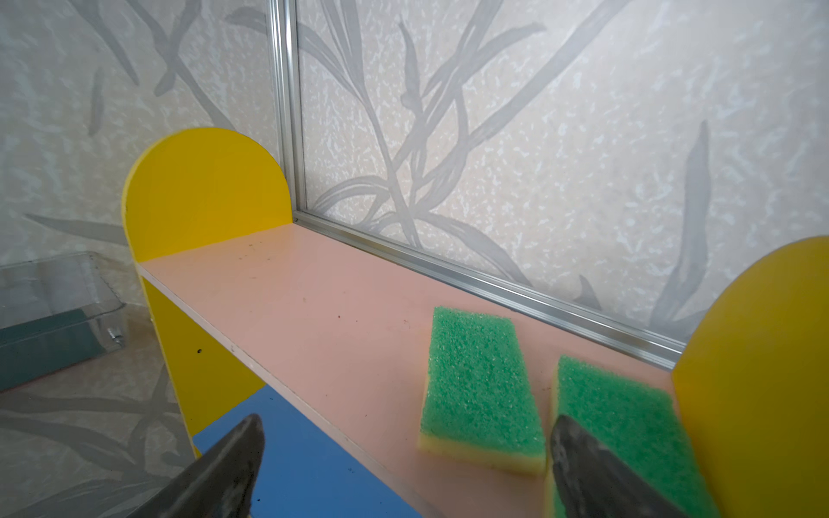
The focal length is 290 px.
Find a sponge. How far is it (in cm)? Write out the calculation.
Position in the image: (479, 421)
Endpoints: (426, 383), (532, 396)
Size in the image = √((532 - 426)² + (396 - 383)²) = 107 px
Physical size ≈ 6.5 cm
Distance from the camera = focal length × physical size / size in the image = 290 × 6.5 / 107 = 17.6 cm
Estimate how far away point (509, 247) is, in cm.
39.6
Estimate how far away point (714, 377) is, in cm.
18.2
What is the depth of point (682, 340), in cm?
31.5
